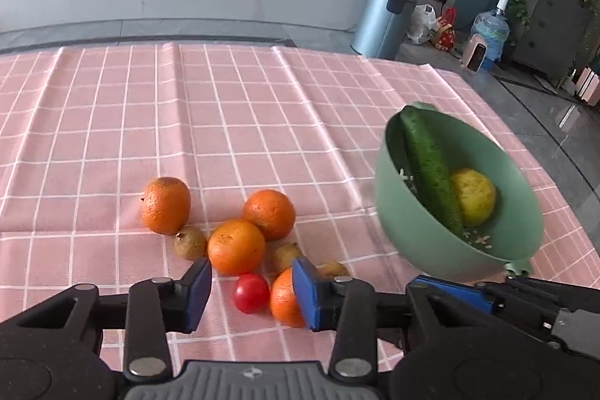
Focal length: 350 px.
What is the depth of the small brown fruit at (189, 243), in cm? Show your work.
Real size ≈ 2.5 cm
Opposite edges: (174, 243), (206, 243)
Size in pixels = 206 - 174 = 32 px
Distance = focal length · real size / size in pixels = 350 · 2.5 / 32 = 27.3 cm
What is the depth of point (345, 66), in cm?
55.8
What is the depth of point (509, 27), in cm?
194.4
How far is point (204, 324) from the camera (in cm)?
23.7
